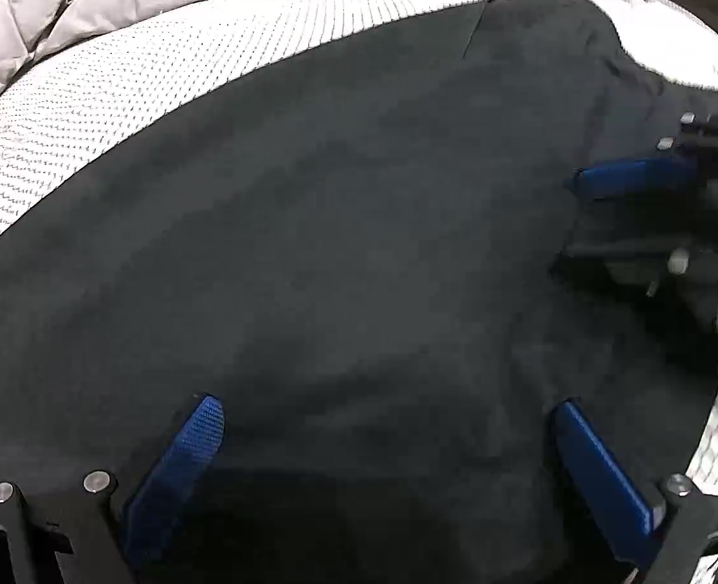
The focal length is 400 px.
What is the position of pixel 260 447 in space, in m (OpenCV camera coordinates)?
(-0.031, 0.048, 0.116)

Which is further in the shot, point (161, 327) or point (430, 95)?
point (430, 95)

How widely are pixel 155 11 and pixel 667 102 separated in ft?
1.925

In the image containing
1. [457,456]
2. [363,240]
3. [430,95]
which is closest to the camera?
[457,456]

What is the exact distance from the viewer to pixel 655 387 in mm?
119

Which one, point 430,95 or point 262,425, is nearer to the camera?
point 262,425

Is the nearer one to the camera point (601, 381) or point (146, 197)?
point (601, 381)

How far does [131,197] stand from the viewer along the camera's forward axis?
0.172 m

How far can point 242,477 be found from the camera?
0.362ft

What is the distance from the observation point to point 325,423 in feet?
0.393

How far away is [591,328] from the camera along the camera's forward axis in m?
0.134

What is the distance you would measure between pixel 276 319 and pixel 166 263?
0.057 metres

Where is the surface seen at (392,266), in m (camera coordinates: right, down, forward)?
(0.012, -0.009, 0.149)

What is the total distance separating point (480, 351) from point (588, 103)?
0.644ft

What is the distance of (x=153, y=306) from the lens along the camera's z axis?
5.56 inches

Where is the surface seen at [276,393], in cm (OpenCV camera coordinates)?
(-2.7, 3.2, 12.4)

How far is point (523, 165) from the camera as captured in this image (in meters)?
0.177

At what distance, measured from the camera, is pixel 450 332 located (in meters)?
0.133

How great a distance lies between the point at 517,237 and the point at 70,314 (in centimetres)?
19.3

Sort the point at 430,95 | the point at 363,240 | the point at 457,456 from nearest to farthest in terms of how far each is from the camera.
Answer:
the point at 457,456, the point at 363,240, the point at 430,95

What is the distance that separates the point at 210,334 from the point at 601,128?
23.9 centimetres

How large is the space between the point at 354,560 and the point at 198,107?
0.750ft

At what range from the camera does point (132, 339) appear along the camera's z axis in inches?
5.28
